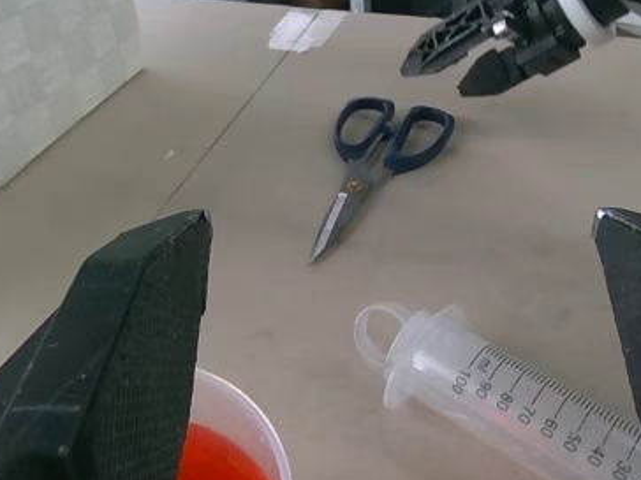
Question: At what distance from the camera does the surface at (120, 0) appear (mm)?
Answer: 514 mm.

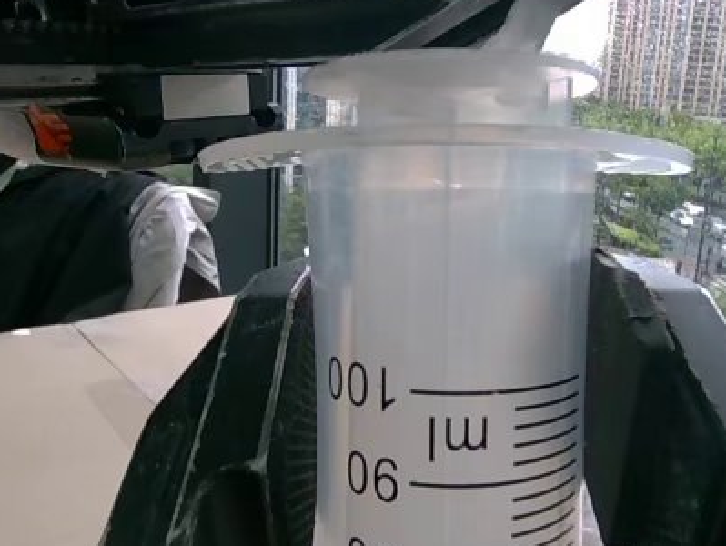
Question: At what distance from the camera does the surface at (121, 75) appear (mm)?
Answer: 101 mm.

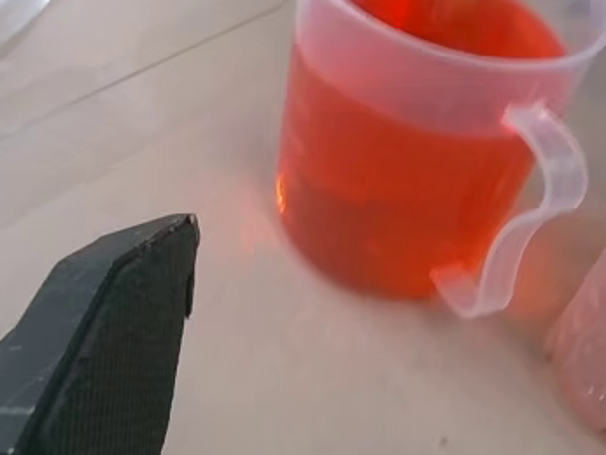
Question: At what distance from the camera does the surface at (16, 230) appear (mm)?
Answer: 234 mm.

